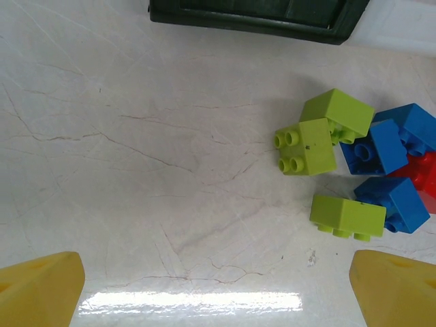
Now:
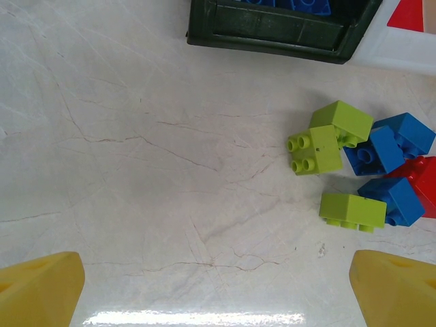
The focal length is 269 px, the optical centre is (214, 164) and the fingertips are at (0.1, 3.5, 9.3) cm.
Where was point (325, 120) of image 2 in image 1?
[318, 112]
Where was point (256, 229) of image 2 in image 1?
[237, 237]
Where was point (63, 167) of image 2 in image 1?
[8, 170]
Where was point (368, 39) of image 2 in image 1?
[370, 14]
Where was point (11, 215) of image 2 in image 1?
out of view
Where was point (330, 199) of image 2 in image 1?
[322, 202]
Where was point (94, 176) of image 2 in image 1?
[46, 180]
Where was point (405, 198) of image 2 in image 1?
[407, 202]
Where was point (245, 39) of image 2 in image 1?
[221, 14]
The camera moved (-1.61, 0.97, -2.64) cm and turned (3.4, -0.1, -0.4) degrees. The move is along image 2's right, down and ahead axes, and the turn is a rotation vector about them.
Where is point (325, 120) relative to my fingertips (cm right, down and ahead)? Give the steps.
Same point in image 1: (318, 112)
Lens distortion: small
With the camera's turn undone = (318, 112) rotated by (-3.4, 0.1, 0.4) degrees = (318, 129)
Shift in y = 129 - 120 = 9 px, too small to triangulate
Depth by eye: about 19.6 cm
Right of the camera = (x - centre x) * depth / focal length = (325 - 214) * 19.6 / 269 = 8.1 cm
Down from the camera = (y - centre y) * depth / focal length = (120 - 164) * 19.6 / 269 = -3.2 cm
From the fingertips = (right, down, depth) - fingertips = (8.1, -3.2, 19.6) - (0.1, 3.5, 9.3) = (8.0, -6.7, 10.3) cm
If I closed now, would that point be between the fingertips? no
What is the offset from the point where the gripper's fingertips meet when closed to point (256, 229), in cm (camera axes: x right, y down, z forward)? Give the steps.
Same point in image 1: (237, 237)
Lens distortion: small
With the camera's turn undone = (237, 237) rotated by (-3.4, 0.1, 0.4) degrees = (237, 255)
Shift in y = 255 - 229 = 26 px
Pixels from centre = 255 - 164 = 91 px
Depth = (focal length * move down - pixels from centre * move ahead) / shift = (269 * 0.97 - 91 * (-2.64)) / 26 = (260.93 - (-240.24)) / 26 = 501.17 / 26 = 19.3 cm
Right of the camera = (x - centre x) * depth / focal length = (256 - 214) * 19.3 / 269 = 3.0 cm
Down from the camera = (y - centre y) * depth / focal length = (229 - 164) * 19.3 / 269 = 4.7 cm
From the fingertips = (right, down, depth) - fingertips = (3.0, 4.7, 19.3) - (0.1, 3.5, 9.3) = (2.9, 1.2, 10.0) cm
If I closed now, would that point be between the fingertips? no
